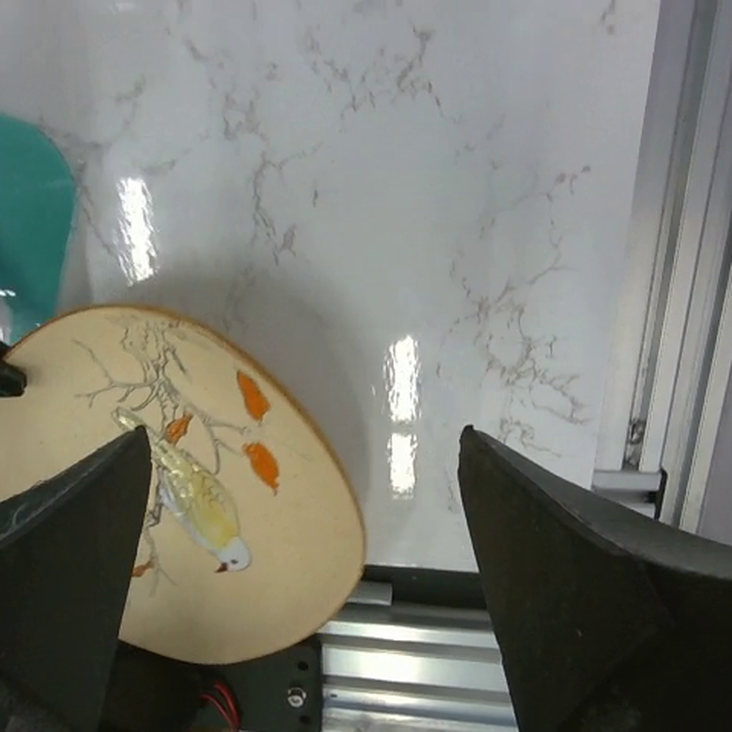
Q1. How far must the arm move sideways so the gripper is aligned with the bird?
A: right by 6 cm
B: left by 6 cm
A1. B

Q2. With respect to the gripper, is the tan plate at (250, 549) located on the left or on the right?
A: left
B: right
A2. A

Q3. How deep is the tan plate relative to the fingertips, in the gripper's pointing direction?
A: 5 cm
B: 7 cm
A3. A

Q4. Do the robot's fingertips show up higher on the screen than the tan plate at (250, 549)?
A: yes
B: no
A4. A

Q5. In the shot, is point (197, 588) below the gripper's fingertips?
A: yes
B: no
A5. A

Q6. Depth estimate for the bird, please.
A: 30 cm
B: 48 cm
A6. A

